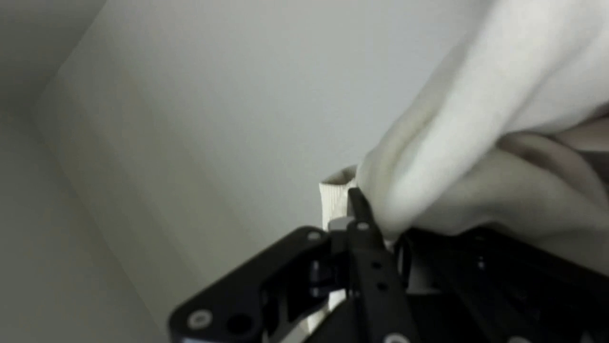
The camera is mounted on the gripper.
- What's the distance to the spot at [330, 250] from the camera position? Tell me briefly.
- The z-distance from the camera to the spot at [330, 250] is 0.121m.
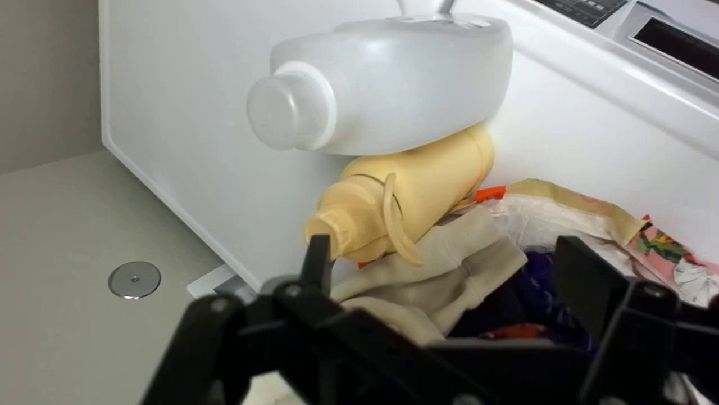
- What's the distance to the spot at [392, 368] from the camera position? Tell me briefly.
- The z-distance from the camera to the spot at [392, 368] is 0.080m.
